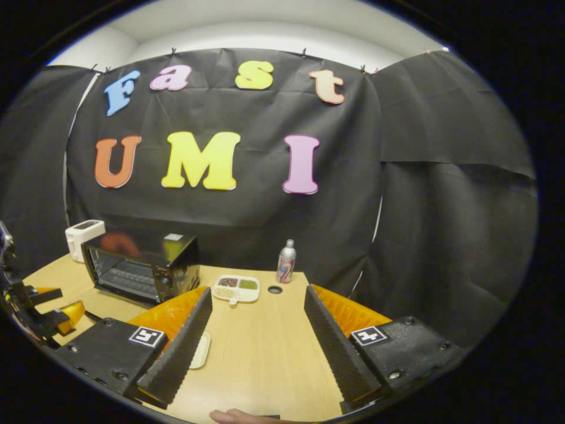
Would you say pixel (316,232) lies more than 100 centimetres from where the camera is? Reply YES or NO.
NO
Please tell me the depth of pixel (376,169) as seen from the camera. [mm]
That's 843 millimetres.
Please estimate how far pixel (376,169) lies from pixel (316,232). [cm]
I get 46.6 centimetres.
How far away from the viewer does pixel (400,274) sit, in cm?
65.6 centimetres or so.
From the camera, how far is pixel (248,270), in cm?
Roughly 76.7 centimetres from the viewpoint.
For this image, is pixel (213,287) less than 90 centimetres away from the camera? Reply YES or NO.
YES
